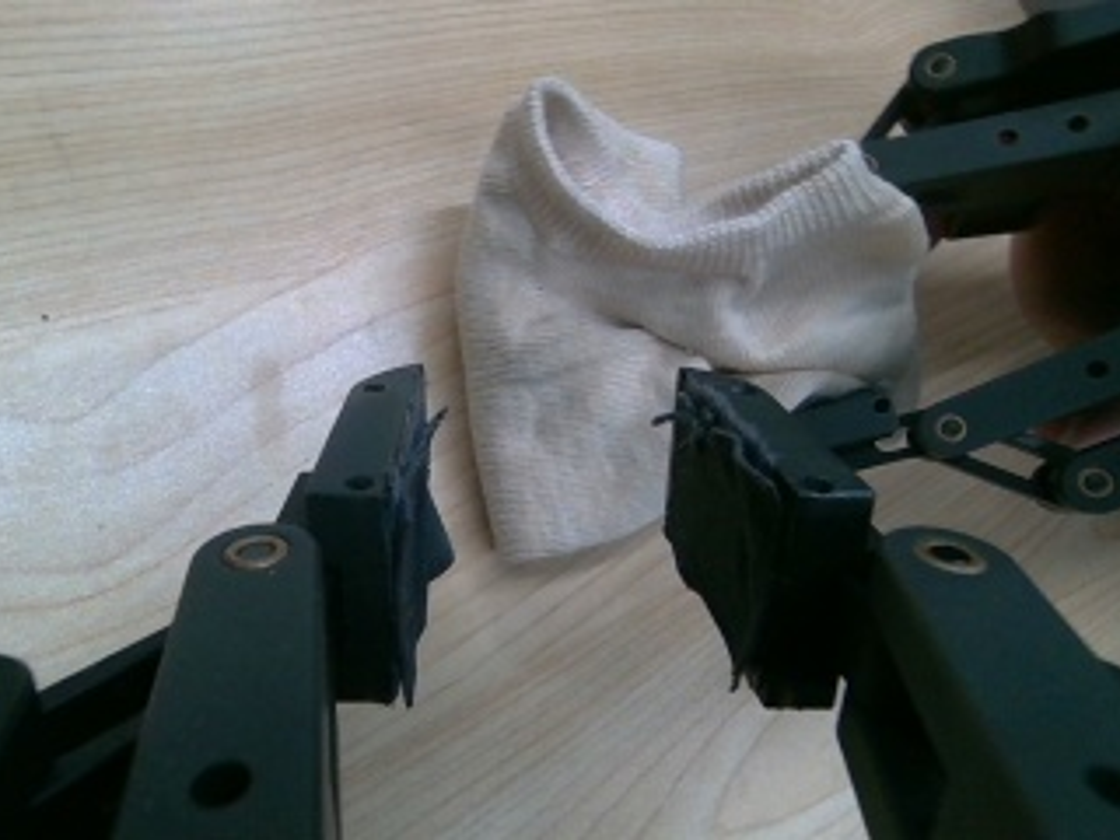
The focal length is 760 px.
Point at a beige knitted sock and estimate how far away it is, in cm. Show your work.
Location: (628, 285)
Edge pixels: (458, 313), (911, 355)
Size in the image = √((911 - 458)² + (355 - 313)²) = 455 px
Real size ≈ 8.9 cm
Depth = focal length × real size / size in the image = 760 × 8.9 / 455 = 14.9 cm
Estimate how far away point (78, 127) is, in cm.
14.2
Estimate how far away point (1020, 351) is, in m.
0.219
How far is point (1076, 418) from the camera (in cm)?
13.2
